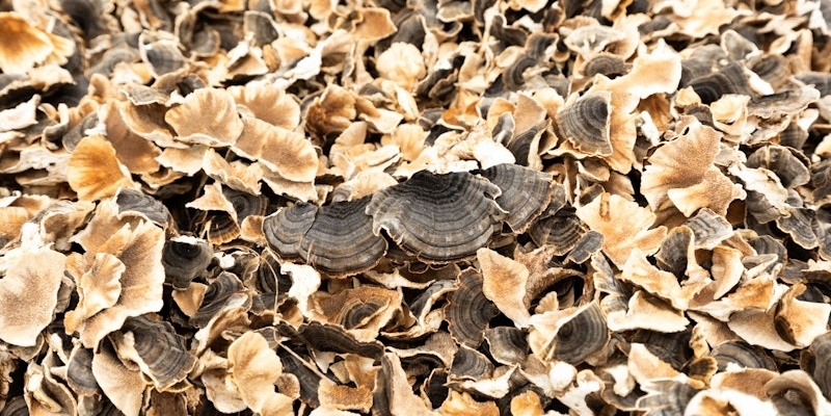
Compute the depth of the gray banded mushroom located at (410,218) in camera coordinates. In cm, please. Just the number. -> 34.9
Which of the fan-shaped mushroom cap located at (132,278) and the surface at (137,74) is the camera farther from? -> surface at (137,74)
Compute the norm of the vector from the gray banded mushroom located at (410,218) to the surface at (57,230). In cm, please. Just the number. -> 13.0
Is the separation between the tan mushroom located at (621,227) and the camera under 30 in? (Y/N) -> Y.
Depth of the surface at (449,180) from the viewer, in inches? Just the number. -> 14.2
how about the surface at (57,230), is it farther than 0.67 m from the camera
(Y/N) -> N.
